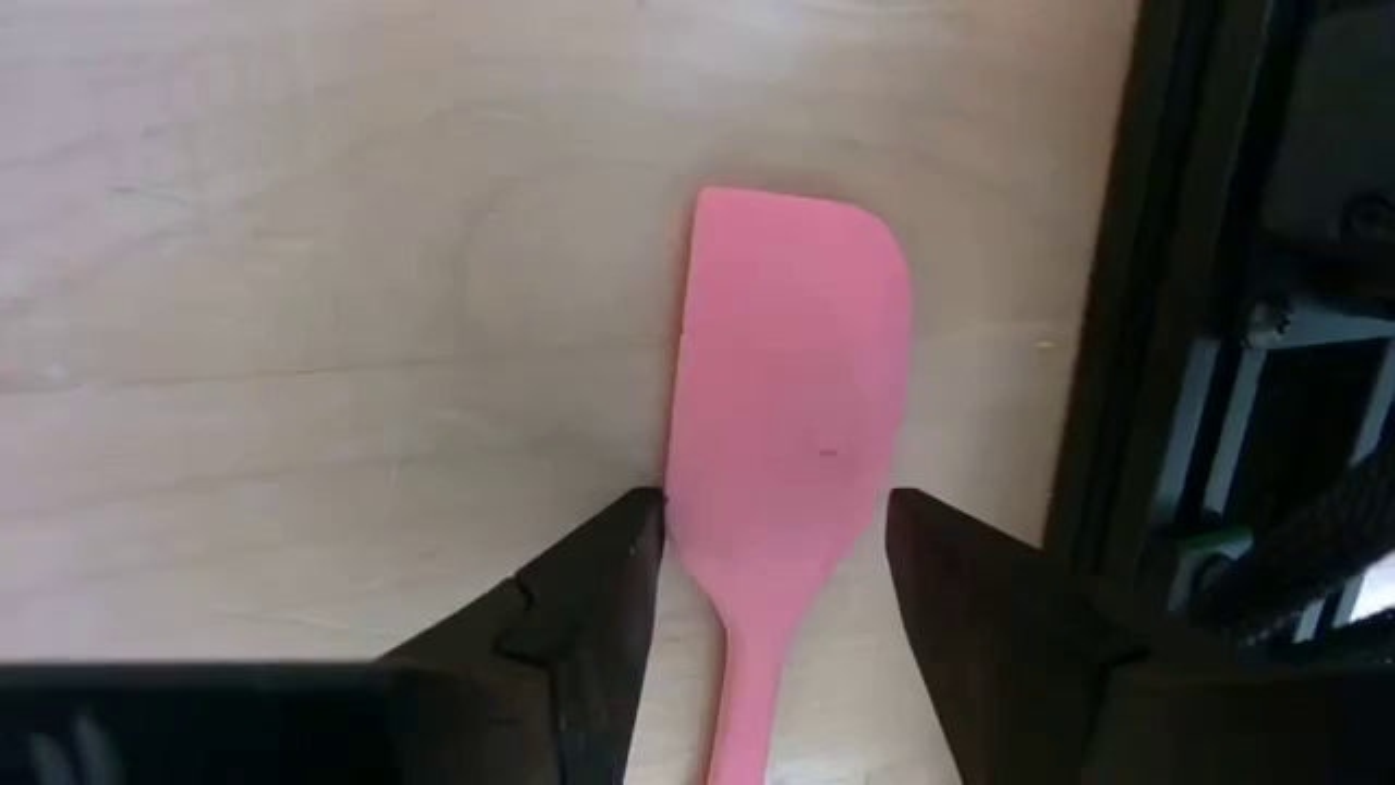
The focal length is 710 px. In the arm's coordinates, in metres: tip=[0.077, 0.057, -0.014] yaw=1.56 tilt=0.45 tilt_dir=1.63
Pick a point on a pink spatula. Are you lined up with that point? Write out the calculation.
Pink spatula: pixel (796, 328)
Where the gripper would land: (769, 517)
Error right in the picture ≈ 0.002 m
Error up in the picture ≈ 0.030 m
Picture right, in the arm's axes = (cos(yaw), sin(yaw)) = (cos(1.56), sin(1.56)) = (0.011, 1.000)
Picture up, in the arm's axes = (-sin(yaw), cos(yaw)) = (-1.000, 0.011)
Move = error right * picture right + error up * picture up = 0.002 * (0.011, 1.000) + 0.030 * (-1.000, 0.011) = (-0.030, 0.002) m
New position = tip + move = (0.077, 0.057) + (-0.030, 0.002) = (0.047, 0.059) m
Length of the move = sqrt((-0.030)^2 + 0.002^2) = 0.030 m
Lined up (within 0.02 m)? 0.030 >= 0.02, so no
